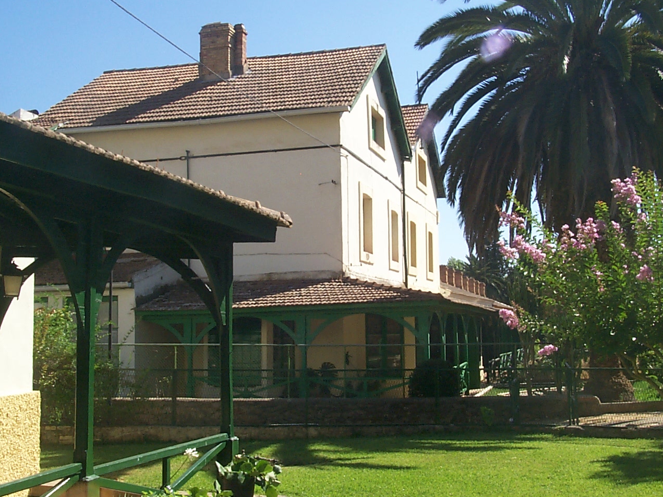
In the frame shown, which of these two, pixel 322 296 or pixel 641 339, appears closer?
pixel 641 339

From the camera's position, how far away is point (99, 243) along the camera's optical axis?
6.24 meters

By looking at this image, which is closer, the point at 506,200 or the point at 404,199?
the point at 506,200

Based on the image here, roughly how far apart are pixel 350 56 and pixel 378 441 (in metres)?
12.7

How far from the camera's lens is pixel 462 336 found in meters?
27.2

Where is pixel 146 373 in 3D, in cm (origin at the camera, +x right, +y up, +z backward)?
(-379, -256, -1639)

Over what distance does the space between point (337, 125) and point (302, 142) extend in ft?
3.37

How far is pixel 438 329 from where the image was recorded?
2732 cm

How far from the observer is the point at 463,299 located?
28241 mm

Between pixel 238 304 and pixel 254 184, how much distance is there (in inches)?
145

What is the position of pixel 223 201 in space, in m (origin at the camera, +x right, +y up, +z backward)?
(-0.98, 0.43, -7.24)

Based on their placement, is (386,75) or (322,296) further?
(386,75)

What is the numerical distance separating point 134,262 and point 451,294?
13.6 m

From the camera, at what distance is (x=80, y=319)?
5.91m

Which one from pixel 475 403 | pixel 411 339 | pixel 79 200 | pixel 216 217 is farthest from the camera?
pixel 411 339

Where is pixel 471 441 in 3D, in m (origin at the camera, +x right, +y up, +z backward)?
(2.62, -3.62, -14.85)

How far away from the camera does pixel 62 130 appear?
22434mm

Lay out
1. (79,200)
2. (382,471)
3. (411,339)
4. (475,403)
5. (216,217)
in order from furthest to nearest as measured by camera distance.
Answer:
(411,339)
(475,403)
(382,471)
(216,217)
(79,200)

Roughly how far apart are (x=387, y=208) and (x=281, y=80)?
5107 mm

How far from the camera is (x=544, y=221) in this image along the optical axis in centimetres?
1846

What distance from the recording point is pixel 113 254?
643 centimetres

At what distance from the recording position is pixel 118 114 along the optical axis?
74.3ft

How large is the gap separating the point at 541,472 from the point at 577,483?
0.92m
